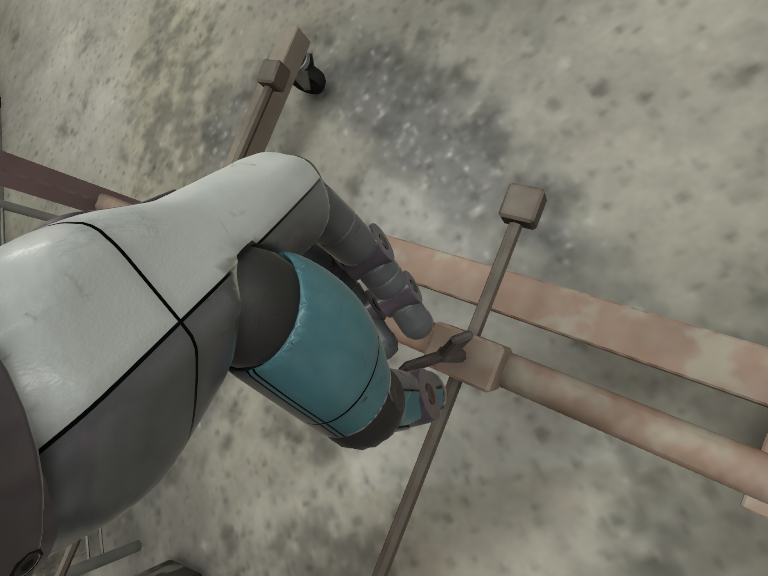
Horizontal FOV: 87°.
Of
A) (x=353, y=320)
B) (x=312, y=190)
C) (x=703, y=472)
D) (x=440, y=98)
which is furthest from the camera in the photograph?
(x=440, y=98)

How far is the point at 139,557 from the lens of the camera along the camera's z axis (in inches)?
33.60

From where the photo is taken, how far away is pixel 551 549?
1.732ft

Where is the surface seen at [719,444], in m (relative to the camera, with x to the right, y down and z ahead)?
(0.186, 0.087, 0.227)

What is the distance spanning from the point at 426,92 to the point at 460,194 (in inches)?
8.34

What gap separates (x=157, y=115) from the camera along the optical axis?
1.099m

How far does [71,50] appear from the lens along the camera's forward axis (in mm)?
1399

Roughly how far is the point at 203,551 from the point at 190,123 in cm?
96.0

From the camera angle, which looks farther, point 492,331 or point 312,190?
point 492,331

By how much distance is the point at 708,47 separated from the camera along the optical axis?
544 millimetres

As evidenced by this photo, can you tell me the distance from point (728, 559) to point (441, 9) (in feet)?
2.964

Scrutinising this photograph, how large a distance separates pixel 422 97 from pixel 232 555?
0.902 meters

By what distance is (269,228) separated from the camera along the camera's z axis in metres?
0.107

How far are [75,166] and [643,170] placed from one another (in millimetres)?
1488

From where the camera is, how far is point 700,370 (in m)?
0.383

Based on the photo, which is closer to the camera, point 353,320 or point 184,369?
point 184,369

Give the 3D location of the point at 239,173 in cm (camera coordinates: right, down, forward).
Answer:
(-4.1, -3.2, 11.5)

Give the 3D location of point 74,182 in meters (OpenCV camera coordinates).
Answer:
(-0.406, -0.138, 0.536)

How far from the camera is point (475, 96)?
68.5cm

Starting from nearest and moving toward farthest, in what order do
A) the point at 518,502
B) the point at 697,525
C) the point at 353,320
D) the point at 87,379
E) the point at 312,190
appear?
the point at 87,379 < the point at 353,320 < the point at 312,190 < the point at 697,525 < the point at 518,502

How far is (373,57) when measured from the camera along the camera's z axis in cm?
79.8

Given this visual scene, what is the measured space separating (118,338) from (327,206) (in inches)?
3.57
